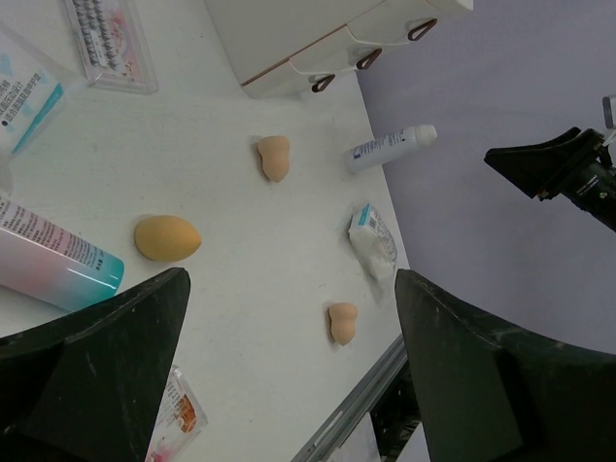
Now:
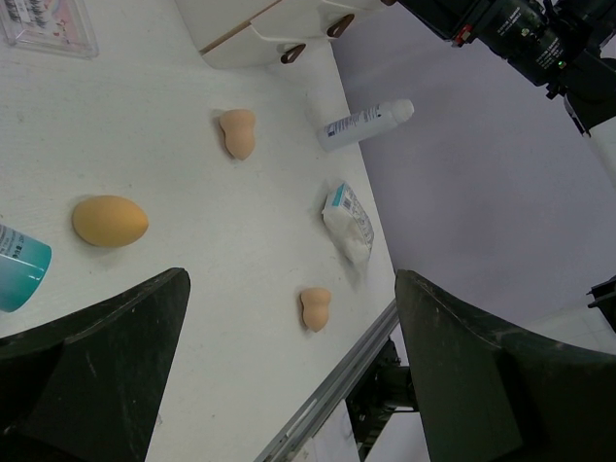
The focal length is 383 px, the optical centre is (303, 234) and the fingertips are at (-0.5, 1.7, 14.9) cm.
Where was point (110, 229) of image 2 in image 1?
[167, 245]
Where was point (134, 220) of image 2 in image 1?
[187, 237]
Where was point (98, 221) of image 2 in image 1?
[156, 238]
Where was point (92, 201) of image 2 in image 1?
[151, 220]
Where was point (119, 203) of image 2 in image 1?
[174, 222]
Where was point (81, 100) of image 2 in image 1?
[142, 131]
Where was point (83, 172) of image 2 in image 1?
[143, 194]
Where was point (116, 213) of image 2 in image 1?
[171, 231]
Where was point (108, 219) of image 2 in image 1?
[165, 236]
